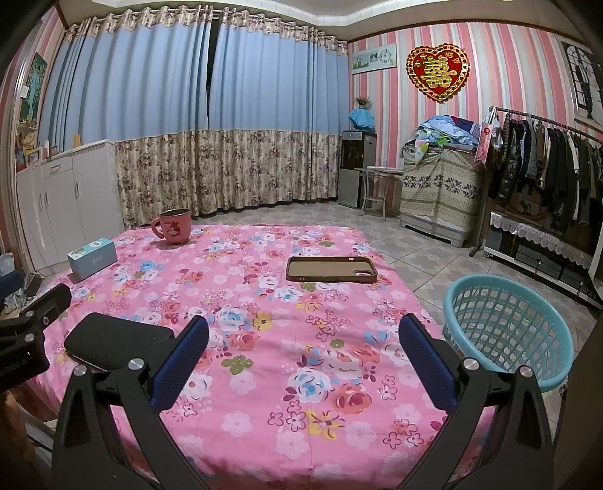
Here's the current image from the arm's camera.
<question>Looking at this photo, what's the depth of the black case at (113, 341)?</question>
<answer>0.172 m</answer>
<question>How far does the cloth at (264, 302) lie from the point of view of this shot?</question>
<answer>0.303 m</answer>
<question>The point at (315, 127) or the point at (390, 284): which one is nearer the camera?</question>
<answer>The point at (390, 284)</answer>
